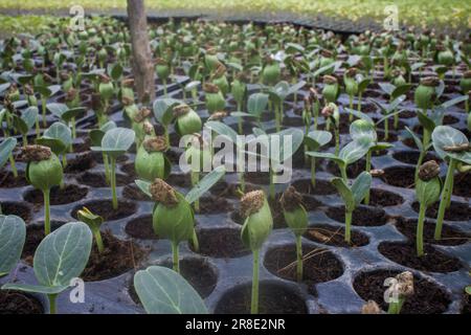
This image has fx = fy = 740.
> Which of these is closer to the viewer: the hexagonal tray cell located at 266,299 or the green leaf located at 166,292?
the green leaf
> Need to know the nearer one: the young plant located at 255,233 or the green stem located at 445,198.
the young plant
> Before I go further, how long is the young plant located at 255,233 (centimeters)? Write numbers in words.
six centimetres
